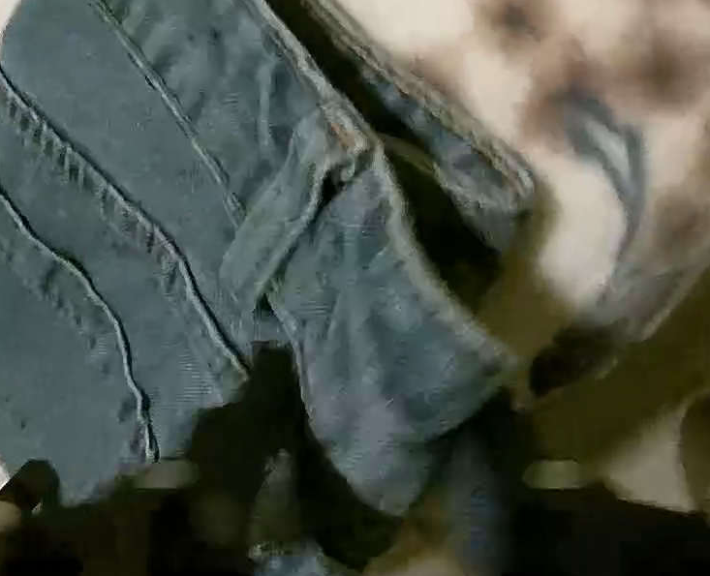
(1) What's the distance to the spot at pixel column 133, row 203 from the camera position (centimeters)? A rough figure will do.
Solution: Approx. 17 centimeters.
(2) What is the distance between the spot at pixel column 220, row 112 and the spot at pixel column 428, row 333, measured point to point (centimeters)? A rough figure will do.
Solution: Approx. 8 centimeters.
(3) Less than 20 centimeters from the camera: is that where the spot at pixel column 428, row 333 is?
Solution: Yes.
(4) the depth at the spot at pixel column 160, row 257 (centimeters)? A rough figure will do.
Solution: Approx. 17 centimeters.
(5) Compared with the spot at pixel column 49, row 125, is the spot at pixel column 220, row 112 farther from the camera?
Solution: No.
